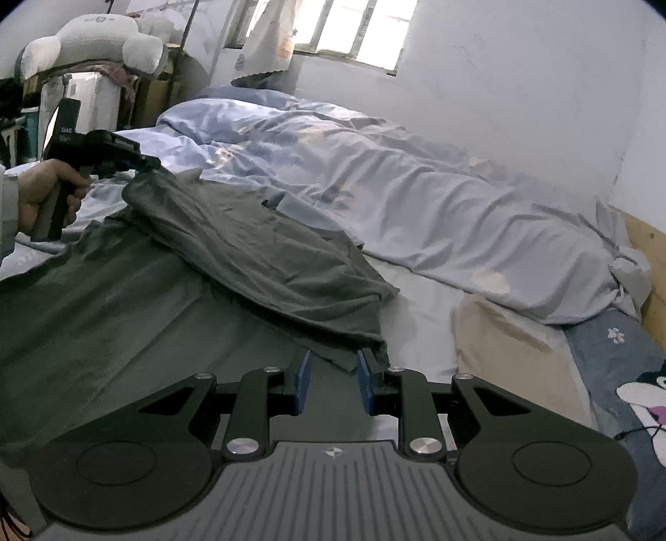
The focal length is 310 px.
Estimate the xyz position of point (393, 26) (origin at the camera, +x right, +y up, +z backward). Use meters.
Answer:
(0.292, 1.229, -1.103)

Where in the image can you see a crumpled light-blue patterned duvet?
(416, 200)

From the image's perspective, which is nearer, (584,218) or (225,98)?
(584,218)

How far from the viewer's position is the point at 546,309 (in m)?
0.630

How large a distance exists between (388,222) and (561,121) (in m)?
1.038

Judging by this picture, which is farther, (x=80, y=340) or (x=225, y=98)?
(x=225, y=98)

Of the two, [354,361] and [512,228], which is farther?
[512,228]

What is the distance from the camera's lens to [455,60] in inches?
39.75

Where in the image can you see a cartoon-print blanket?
(624, 375)

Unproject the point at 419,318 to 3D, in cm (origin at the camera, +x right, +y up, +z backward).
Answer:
(14.1, -6.1, -48.6)

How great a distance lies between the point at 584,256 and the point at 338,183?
710mm

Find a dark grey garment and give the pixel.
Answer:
(250, 250)

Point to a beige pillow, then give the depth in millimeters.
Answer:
(500, 346), 439 millimeters

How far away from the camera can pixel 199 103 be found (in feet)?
3.398

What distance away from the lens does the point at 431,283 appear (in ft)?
2.027

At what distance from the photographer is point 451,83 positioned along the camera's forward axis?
106.0cm

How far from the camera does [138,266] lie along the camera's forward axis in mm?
329

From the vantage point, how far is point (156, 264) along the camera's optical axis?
0.334m

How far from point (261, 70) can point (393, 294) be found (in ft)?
4.094

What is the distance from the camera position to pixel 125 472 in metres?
0.041

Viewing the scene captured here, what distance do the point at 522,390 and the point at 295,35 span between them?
1.568 meters
